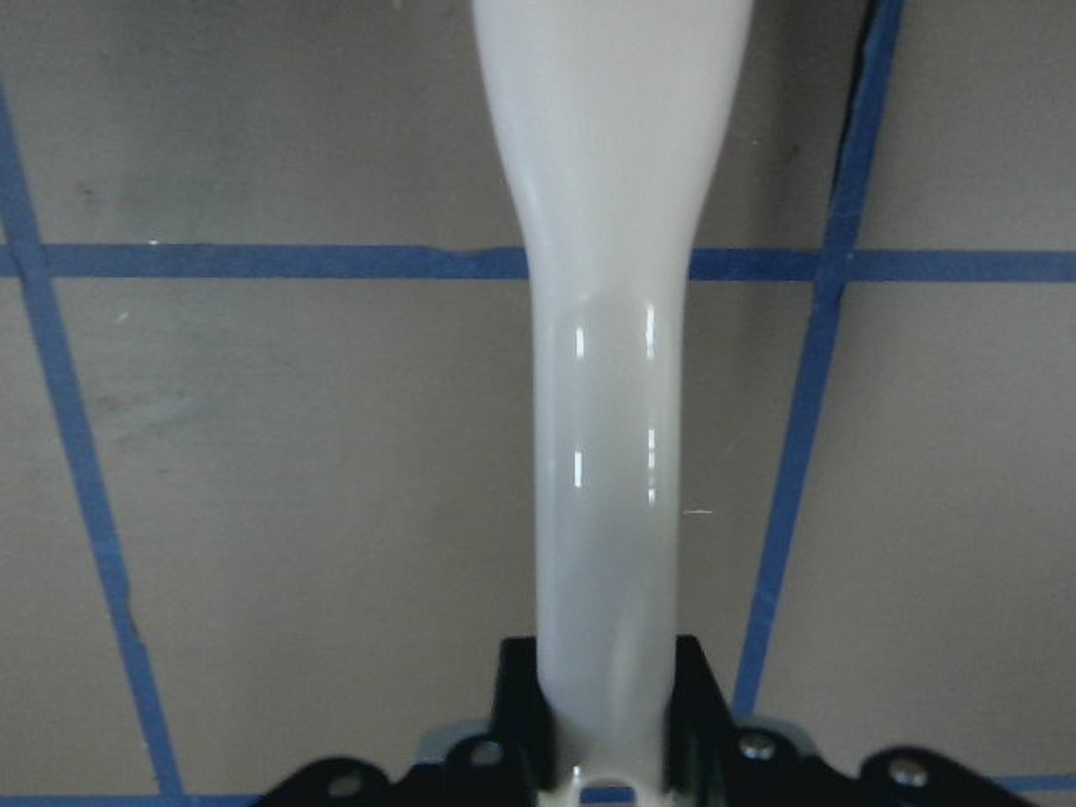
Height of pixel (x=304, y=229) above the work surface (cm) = 0.0
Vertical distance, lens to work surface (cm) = 22.6
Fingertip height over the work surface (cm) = 11.2
